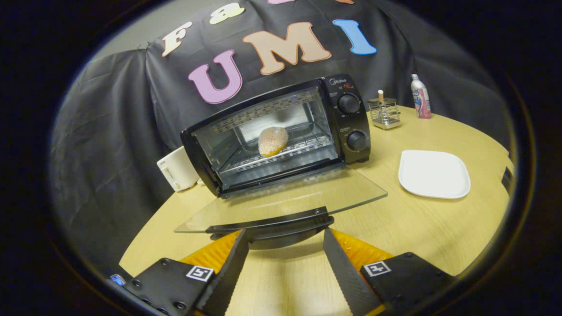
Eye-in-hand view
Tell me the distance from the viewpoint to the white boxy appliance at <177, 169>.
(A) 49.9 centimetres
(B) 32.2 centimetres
A
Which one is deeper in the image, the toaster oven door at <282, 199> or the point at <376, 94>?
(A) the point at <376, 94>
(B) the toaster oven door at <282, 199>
A
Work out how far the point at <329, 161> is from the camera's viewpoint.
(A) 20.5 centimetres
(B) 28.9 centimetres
B
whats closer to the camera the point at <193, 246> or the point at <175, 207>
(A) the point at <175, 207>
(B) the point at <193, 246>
B
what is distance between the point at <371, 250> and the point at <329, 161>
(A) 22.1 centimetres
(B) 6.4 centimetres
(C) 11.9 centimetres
A
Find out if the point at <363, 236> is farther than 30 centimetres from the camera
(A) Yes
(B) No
B
